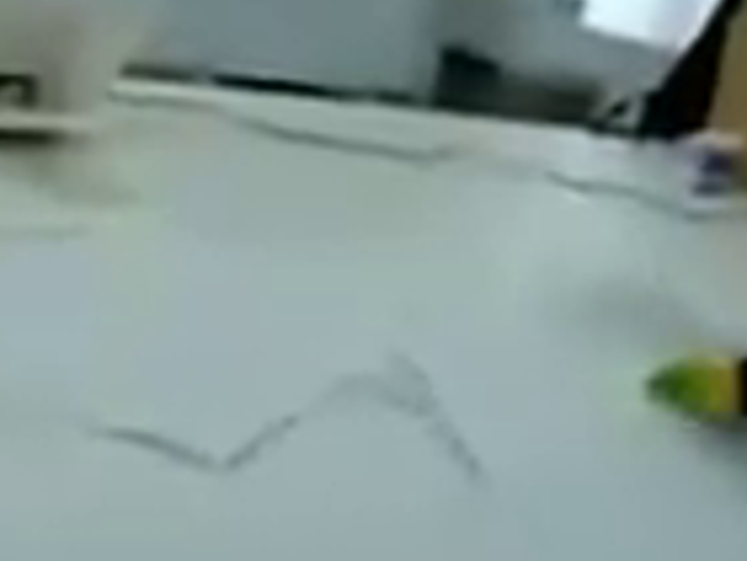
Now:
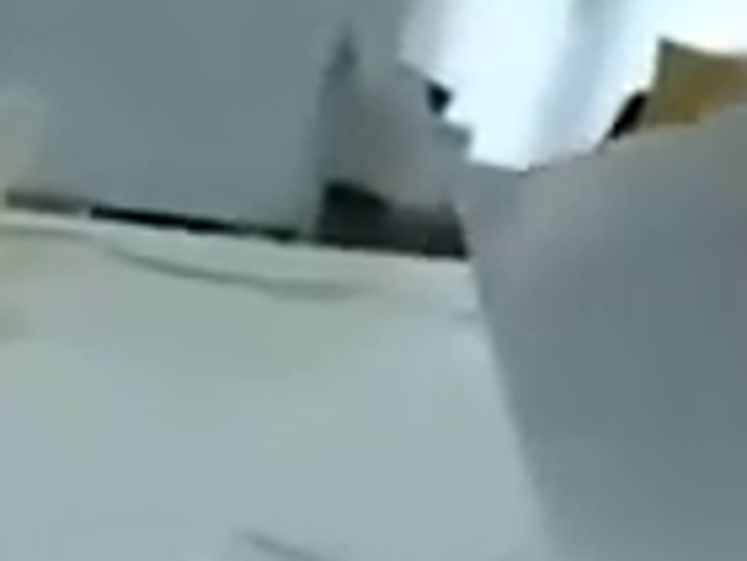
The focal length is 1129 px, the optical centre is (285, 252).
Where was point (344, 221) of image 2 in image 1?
[458, 85]
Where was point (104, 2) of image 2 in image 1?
out of view
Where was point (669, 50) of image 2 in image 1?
out of view
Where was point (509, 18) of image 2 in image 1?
out of view
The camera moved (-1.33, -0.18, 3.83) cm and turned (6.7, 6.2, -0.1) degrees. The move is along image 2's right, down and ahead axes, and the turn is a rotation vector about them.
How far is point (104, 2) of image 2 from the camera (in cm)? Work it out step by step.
Same point in image 1: out of view, so can't triangulate
Depth ~ 143.5 cm
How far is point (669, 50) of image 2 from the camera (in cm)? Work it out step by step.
Same point in image 1: out of view, so can't triangulate
Depth ~ 173.9 cm
